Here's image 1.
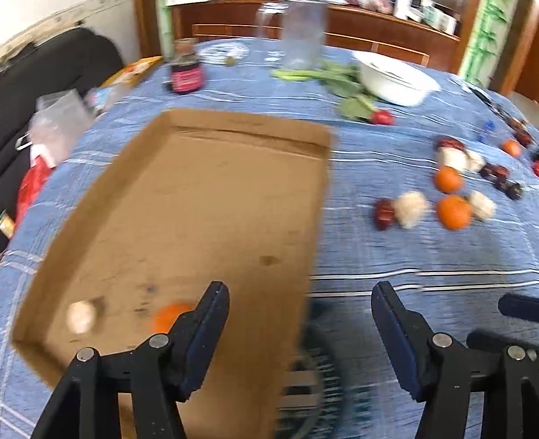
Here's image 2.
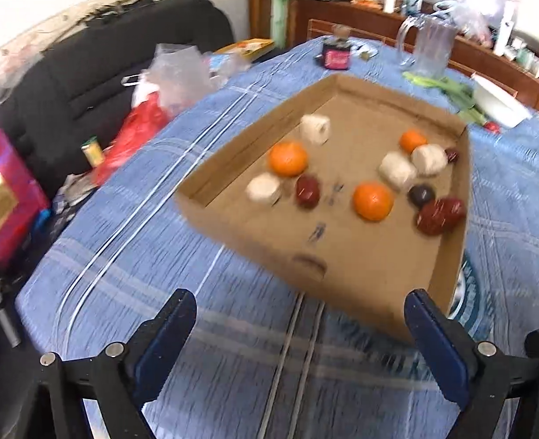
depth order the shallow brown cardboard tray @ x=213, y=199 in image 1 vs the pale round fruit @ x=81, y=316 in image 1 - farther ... the shallow brown cardboard tray
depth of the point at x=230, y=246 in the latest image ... 19.6 centimeters
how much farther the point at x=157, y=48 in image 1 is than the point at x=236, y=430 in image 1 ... 107.1 centimeters
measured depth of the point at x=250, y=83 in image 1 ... 41.1 centimeters
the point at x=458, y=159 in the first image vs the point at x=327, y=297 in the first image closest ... the point at x=327, y=297 in the first image
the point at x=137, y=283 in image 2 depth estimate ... 17.6 centimeters
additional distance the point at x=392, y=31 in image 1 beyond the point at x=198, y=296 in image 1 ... 52.6 centimeters
